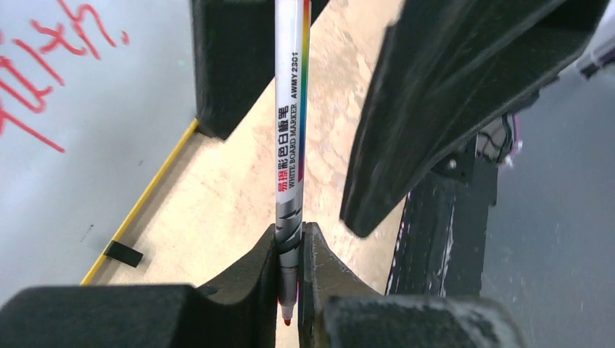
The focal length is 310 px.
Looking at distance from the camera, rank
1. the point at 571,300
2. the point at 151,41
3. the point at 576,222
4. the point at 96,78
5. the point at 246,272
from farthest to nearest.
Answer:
the point at 576,222, the point at 571,300, the point at 151,41, the point at 96,78, the point at 246,272

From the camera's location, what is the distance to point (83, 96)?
215mm

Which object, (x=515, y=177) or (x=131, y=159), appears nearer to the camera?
(x=131, y=159)

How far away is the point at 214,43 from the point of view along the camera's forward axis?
10.0 cm

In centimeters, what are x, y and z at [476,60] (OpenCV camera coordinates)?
(3.7, -2.6, 7.0)

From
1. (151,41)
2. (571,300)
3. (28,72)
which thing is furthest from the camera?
(571,300)

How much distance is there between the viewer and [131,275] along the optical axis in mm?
278

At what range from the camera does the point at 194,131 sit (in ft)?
1.13

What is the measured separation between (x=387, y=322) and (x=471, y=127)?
0.07 m

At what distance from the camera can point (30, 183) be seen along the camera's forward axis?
19.8 centimetres

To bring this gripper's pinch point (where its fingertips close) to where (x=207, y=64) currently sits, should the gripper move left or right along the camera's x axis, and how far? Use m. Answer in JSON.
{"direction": "left", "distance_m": 0.026}

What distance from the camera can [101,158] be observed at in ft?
0.78

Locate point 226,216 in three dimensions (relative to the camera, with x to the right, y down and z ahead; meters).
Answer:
(-0.088, 0.041, 0.320)

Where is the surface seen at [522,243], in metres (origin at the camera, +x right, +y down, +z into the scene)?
(0.274, 0.088, 0.403)

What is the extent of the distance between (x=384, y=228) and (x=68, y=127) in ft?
1.02

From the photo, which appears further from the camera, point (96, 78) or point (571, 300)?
point (571, 300)

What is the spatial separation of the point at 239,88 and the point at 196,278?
0.23m

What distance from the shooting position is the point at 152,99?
0.27 m

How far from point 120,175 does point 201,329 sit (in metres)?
0.26

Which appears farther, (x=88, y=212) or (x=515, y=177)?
(x=515, y=177)

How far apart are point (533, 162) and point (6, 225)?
593 millimetres

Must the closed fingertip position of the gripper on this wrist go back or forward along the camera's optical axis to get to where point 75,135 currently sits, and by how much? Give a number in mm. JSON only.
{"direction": "forward", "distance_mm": 68}

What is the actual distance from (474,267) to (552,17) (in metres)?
0.35

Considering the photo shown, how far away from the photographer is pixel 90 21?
0.21 meters

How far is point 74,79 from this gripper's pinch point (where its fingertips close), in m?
0.19

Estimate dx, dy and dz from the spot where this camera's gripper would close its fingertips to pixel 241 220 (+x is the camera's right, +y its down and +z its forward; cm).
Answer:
(-6.6, 2.1, 17.5)

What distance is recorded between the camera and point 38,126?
0.638 feet
